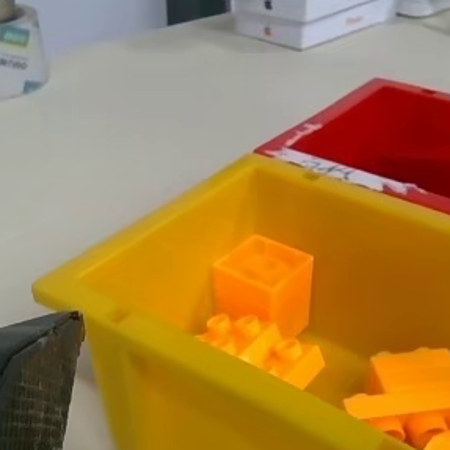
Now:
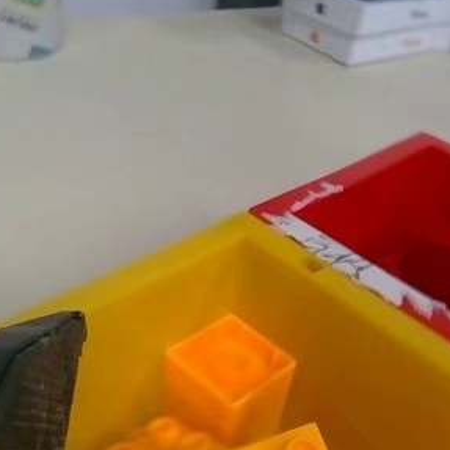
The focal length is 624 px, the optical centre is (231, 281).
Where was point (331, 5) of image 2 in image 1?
[277, 0]
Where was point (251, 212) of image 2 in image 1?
[256, 152]
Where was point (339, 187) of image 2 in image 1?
[318, 125]
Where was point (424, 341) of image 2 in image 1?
[405, 209]
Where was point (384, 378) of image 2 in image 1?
[382, 246]
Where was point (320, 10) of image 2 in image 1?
[268, 6]
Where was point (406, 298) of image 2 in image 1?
[386, 185]
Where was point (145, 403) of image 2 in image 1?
[202, 311]
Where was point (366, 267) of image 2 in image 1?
[351, 171]
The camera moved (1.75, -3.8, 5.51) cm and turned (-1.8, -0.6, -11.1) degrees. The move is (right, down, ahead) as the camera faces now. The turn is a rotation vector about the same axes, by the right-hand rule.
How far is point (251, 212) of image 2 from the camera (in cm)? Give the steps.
In image 1: (256, 152)
Lens distortion: small
Without the rotation = (256, 152) rotated by (1.8, 0.6, 11.1) degrees = (289, 139)
Parallax in y = 139 − 212 = -73 px
Pixels from centre = 139 − 281 = -142 px
Depth = (focal length × move down − pixels from centre × move ahead) / parallax = (624 × (-3.8) − (-142) × 5.51) / (-73) = (-2371.2 − (-782.42)) / (-73) = -1588.78 / (-73) = 21.8 cm
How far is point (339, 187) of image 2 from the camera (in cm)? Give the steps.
In image 1: (318, 125)
Lens distortion: small
Without the rotation = (318, 125) rotated by (1.8, 0.6, 11.1) degrees = (356, 124)
Parallax in y = 124 − 187 = -63 px
Pixels from centre = 124 − 281 = -157 px
Depth = (focal length × move down − pixels from centre × move ahead) / parallax = (624 × (-3.8) − (-157) × 5.51) / (-63) = (-2371.2 − (-865.07)) / (-63) = -1506.13 / (-63) = 23.9 cm
